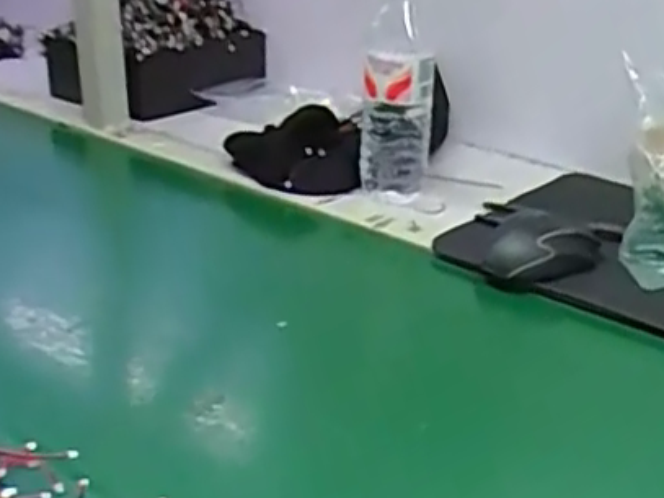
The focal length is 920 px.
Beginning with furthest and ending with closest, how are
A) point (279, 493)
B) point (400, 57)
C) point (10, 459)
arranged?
point (279, 493) → point (400, 57) → point (10, 459)

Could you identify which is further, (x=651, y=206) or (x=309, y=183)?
(x=309, y=183)

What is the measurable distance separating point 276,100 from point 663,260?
541 millimetres

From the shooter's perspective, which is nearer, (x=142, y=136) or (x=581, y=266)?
(x=581, y=266)

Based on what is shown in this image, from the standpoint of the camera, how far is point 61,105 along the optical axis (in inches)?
47.42

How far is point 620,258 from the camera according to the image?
2.713 feet

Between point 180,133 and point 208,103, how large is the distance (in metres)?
0.08

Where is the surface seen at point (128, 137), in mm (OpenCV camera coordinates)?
(-236, -129, 1086)

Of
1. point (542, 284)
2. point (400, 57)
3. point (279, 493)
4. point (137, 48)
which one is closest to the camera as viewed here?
point (542, 284)

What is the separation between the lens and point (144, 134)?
1088 millimetres

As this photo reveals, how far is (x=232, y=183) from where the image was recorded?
95.5 centimetres

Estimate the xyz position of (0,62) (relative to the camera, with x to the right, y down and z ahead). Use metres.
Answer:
(-0.489, -0.276, 1.395)

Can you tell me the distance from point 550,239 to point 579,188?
0.905ft

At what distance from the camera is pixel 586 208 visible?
1.03 m

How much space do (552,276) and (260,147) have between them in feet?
1.24

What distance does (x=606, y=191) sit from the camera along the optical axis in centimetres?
102.9

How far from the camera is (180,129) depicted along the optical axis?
115.7 cm

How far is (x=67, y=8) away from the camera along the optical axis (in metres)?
1.58

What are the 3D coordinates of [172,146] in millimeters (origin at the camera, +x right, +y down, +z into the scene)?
(-181, -117, 1056)

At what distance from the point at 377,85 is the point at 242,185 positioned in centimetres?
17.7

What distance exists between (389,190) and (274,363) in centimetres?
38.8

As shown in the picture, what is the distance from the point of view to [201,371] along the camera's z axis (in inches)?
52.91
